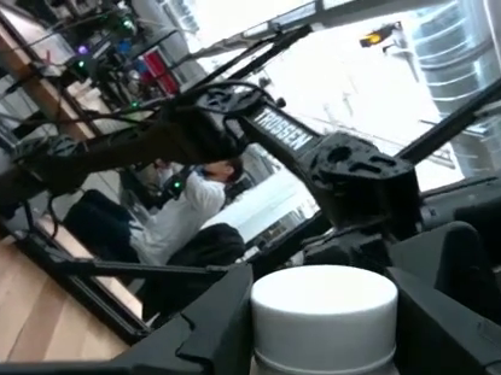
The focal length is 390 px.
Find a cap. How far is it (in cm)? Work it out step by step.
Pixel: (325, 320)
Edge pixels: (254, 321), (395, 321)
Apparent span = 395 - 254 = 141 px
Real span ≈ 3.2 cm
Depth = focal length * real span / apparent span = 390 * 3.2 / 141 = 8.9 cm
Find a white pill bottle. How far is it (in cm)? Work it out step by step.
Pixel: (322, 344)
Edge pixels: (254, 349), (395, 349)
Apparent span = 395 - 254 = 141 px
Real span ≈ 3.2 cm
Depth = focal length * real span / apparent span = 390 * 3.2 / 141 = 8.9 cm
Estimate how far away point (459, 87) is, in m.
2.564
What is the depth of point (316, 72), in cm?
465.5
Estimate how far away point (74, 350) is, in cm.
56.8
